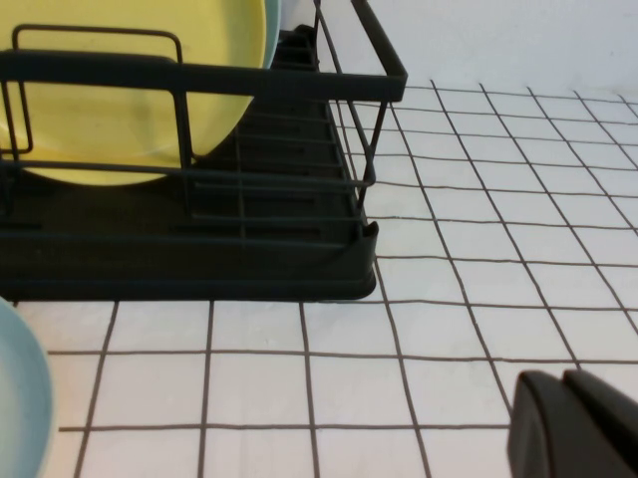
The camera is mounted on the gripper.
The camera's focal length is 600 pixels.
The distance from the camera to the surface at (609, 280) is 0.380m.
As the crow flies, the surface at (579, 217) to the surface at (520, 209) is 0.043m.
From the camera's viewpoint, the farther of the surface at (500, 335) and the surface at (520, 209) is the surface at (520, 209).
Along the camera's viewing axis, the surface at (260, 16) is 0.344m out.
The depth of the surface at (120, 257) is 0.315m.
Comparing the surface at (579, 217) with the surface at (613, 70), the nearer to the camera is the surface at (579, 217).
